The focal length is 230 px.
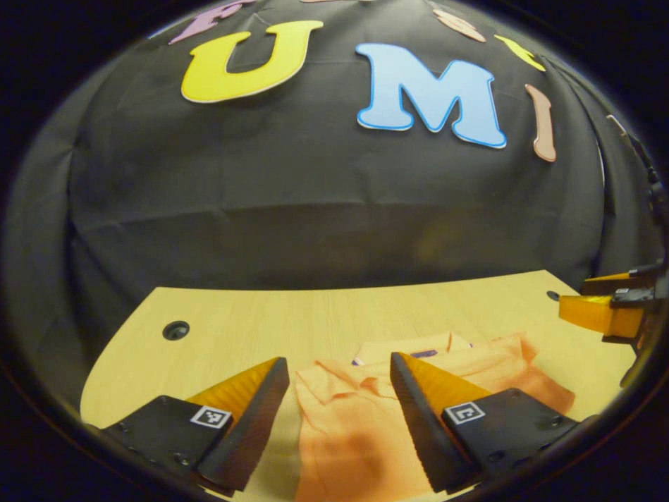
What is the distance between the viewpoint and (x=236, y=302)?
1.404ft

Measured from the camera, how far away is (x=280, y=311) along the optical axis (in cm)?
40.9

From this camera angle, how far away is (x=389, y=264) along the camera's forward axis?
0.520 metres

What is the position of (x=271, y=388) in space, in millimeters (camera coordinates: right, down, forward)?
(-35, 81, 102)

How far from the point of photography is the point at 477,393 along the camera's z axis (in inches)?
2.96

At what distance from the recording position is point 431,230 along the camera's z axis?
495 mm

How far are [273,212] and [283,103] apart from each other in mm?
266

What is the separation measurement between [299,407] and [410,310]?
0.276 m

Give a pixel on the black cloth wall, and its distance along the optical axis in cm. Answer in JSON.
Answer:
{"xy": [323, 210], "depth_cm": 46.8}

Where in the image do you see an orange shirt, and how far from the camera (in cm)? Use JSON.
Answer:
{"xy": [350, 414], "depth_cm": 20.3}

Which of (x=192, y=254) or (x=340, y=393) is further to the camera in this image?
(x=192, y=254)

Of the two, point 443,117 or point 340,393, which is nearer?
point 340,393

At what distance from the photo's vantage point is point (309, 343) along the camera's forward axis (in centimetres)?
33.4

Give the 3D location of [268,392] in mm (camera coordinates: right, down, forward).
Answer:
(-35, 81, 97)

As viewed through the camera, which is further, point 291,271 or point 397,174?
point 291,271

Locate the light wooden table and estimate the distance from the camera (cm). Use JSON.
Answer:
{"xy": [280, 323], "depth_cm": 37.7}

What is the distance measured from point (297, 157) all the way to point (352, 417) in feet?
1.578

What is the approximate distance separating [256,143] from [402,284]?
481mm

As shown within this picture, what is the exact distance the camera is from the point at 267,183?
44.1cm

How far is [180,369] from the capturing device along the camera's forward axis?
0.254 meters
